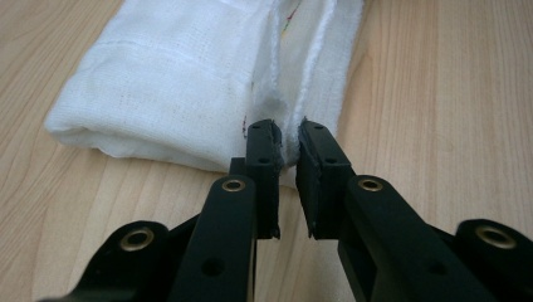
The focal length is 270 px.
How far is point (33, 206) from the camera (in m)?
0.133
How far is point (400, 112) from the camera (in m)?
0.142
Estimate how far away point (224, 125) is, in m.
0.123
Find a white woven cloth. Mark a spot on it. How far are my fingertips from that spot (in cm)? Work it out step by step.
Where the fingertips would meet: at (290, 156), depth ≈ 11.2 cm
White woven cloth: at (196, 67), depth ≈ 12.9 cm
Ahead = object depth − fingertip depth = 12.9 − 11.2 = 1.7 cm
Right of the fingertips ≈ -4.3 cm
Down from the fingertips ≈ -4.2 cm
Straight-line distance = √(ahead² + right² + down²) = √(1.7² + (-4.3)² + (-4.2)²) = 6.2 cm
